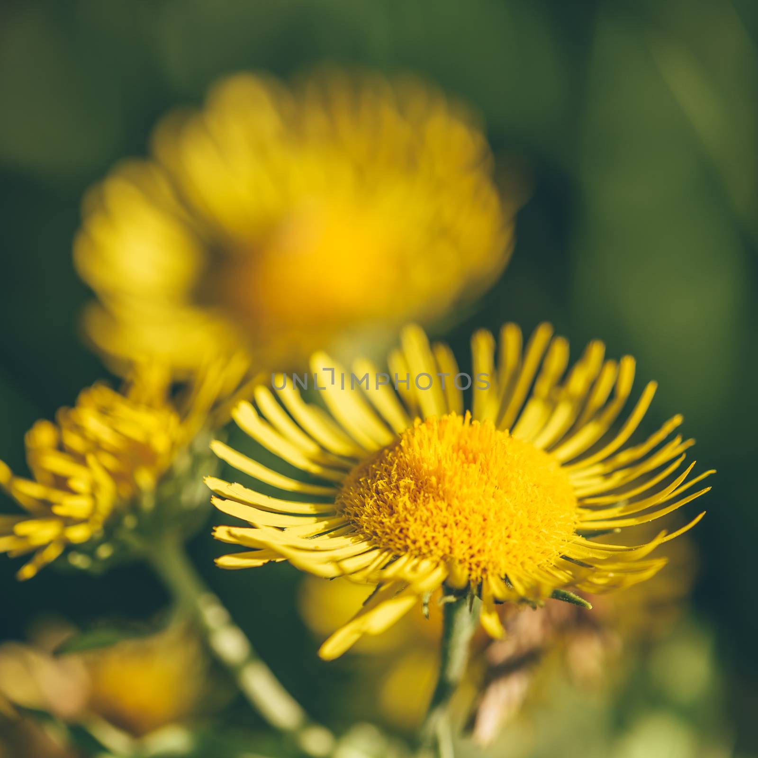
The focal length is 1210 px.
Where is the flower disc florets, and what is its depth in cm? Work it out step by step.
Pixel: (464, 497)
Edges: (343, 483), (578, 513)
Size in the image = √((578 - 343)² + (513 - 483)²) = 237 px
Real size ≈ 1.6 cm
Depth = focal length · real size / size in the image = 1210 · 1.6 / 237 = 8.2 cm
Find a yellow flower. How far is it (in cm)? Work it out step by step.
Pixel: (457, 479)
Edges: (214, 491), (703, 475)
Size in the image = √((703 - 214)² + (491 - 475)²) = 489 px
Real size ≈ 3.5 cm
Depth = focal length · real size / size in the image = 1210 · 3.5 / 489 = 8.7 cm
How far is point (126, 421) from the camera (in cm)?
9.3
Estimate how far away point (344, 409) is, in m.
0.099
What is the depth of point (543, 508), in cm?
8.4
